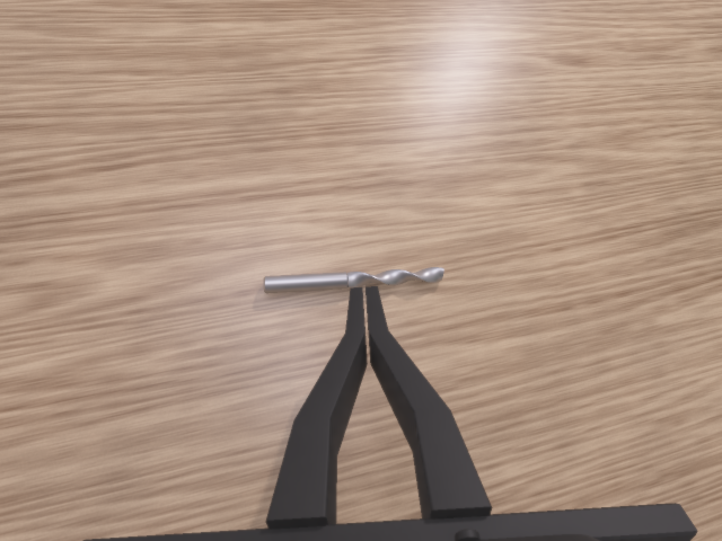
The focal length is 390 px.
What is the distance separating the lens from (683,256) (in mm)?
218

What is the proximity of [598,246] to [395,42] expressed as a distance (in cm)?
16.9

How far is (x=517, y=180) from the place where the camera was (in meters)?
0.22

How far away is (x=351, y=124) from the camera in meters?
0.21

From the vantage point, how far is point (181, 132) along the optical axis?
19.6cm

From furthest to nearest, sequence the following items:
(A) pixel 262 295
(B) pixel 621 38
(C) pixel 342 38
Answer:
(B) pixel 621 38 → (C) pixel 342 38 → (A) pixel 262 295

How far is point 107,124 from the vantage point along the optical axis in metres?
0.19

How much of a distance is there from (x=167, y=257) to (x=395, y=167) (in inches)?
4.76

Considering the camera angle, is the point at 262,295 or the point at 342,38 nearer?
the point at 262,295

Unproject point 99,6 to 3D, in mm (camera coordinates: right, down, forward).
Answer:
(-143, -145, 214)

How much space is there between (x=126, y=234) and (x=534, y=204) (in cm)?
20.5

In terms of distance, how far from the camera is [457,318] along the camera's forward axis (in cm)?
18.5

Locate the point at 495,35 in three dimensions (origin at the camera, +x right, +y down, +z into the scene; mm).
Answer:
(88, -154, 255)

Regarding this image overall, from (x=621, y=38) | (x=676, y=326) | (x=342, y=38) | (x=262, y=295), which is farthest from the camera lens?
(x=621, y=38)

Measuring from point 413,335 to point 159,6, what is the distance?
23.0 centimetres

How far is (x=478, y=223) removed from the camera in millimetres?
205

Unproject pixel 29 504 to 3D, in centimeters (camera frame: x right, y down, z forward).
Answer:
(-11.7, 8.3, 13.8)

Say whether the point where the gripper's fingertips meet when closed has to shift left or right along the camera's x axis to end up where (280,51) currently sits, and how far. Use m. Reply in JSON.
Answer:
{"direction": "left", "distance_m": 0.048}

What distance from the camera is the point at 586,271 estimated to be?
0.20 m

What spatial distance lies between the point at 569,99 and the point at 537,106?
0.02 meters

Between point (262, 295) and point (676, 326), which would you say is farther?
point (676, 326)

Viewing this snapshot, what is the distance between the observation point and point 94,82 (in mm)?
197

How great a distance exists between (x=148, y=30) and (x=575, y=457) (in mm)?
303

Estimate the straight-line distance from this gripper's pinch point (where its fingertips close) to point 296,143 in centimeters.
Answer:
10.0

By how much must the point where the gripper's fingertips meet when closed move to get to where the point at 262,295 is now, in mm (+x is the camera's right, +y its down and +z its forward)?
(-46, -2, 21)

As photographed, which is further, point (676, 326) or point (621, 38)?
point (621, 38)
